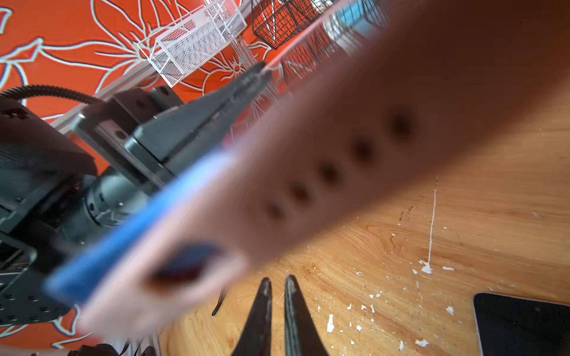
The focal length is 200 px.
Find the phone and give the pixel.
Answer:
[339,153]

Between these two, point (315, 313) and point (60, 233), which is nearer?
point (60, 233)

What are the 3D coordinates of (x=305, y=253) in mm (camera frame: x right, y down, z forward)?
(49, 137, 366)

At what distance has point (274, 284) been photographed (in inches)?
14.03

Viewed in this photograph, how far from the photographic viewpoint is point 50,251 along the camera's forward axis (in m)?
0.173

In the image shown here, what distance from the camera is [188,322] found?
412 mm

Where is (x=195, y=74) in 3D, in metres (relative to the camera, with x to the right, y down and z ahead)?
(-0.274, -0.304, 0.655)

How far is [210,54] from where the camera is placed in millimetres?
595

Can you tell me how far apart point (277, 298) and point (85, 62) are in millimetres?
676

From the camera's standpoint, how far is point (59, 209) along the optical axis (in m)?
0.174

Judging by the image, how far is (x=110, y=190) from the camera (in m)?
0.160

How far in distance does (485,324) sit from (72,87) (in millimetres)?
822

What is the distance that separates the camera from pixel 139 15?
0.555 metres

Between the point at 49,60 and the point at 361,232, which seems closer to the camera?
the point at 361,232

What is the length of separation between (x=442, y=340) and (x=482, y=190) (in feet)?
0.628

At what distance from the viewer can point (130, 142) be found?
12.2 centimetres

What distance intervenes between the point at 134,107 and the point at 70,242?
0.440 ft
